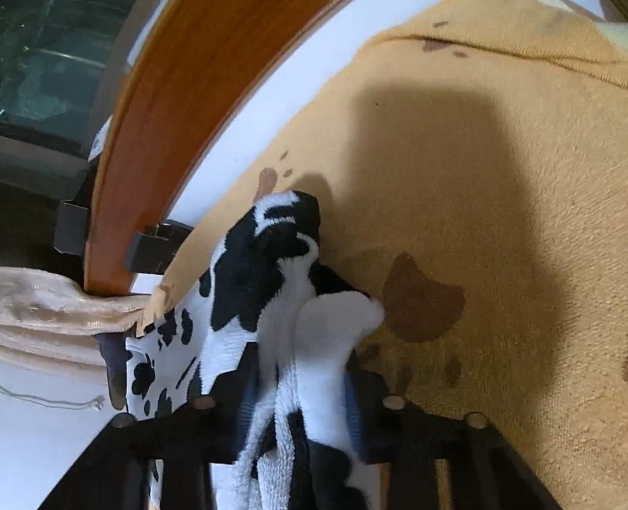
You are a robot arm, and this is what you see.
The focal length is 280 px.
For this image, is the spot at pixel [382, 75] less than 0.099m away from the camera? no
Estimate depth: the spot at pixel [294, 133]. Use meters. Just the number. 0.234
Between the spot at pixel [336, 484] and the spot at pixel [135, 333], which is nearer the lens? spot at pixel [336, 484]
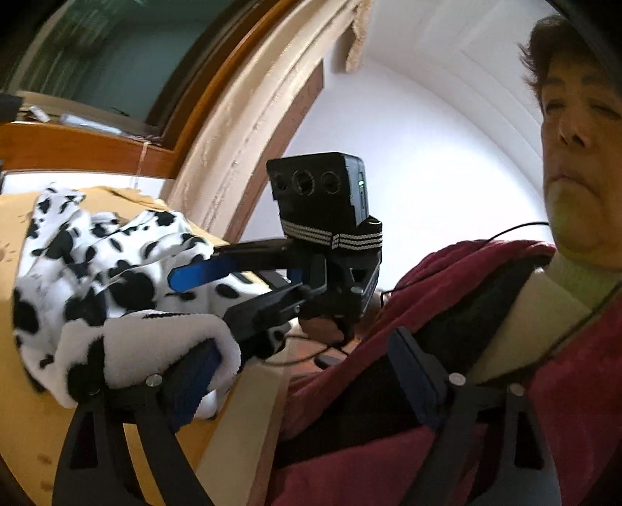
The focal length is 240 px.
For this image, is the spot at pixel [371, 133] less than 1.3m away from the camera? no
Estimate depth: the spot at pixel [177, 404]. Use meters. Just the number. 0.063
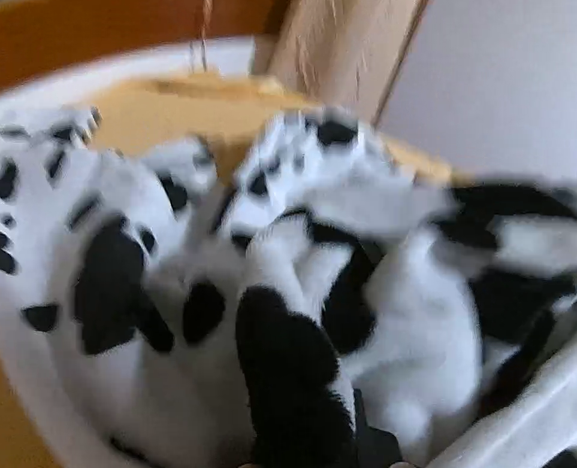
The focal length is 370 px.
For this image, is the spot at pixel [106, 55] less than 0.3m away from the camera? no
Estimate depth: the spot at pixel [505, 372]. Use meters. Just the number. 0.110
